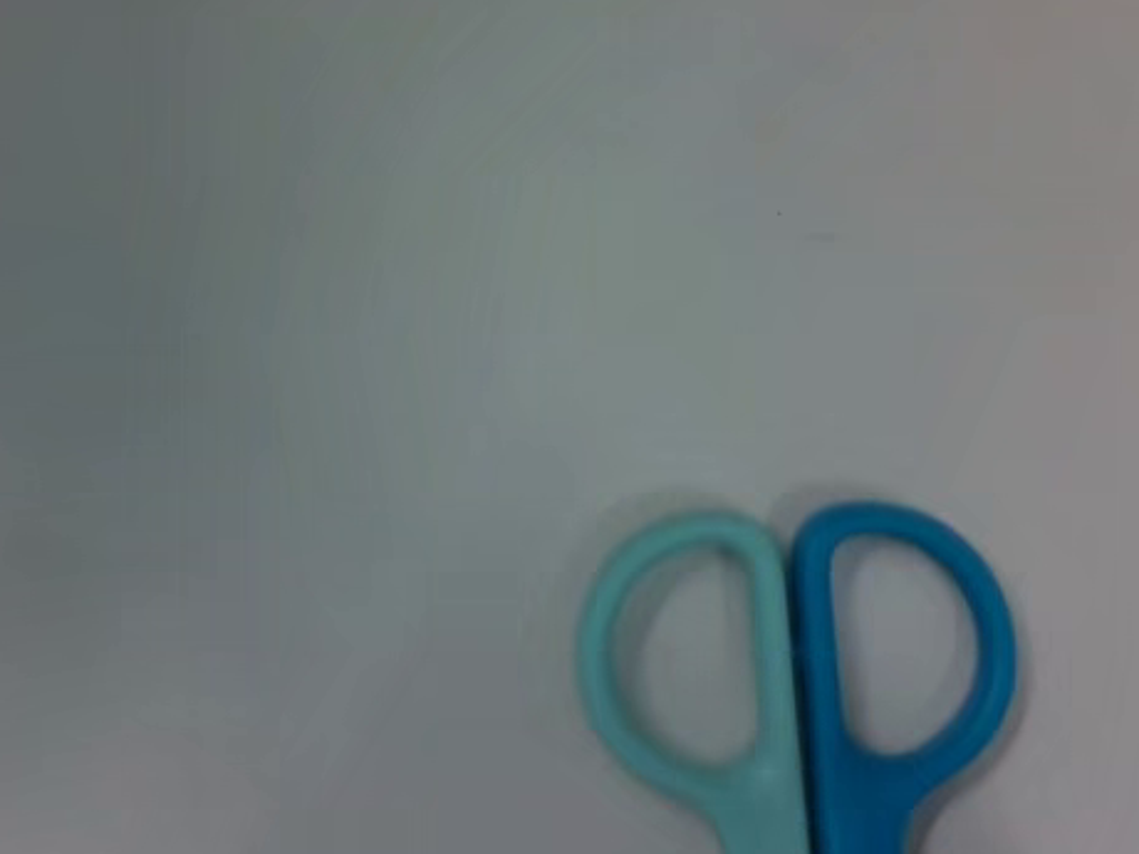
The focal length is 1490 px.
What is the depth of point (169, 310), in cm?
19.5
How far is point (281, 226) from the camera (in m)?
0.196
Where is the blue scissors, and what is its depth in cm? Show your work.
Location: (865, 795)
Edges: (583, 695), (1011, 695)
Apparent size = 1011 - 583 = 428 px
True size: about 5.1 cm
Depth = focal length * true size / apparent size = 1490 * 5.1 / 428 = 17.8 cm
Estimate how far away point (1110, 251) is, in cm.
19.3
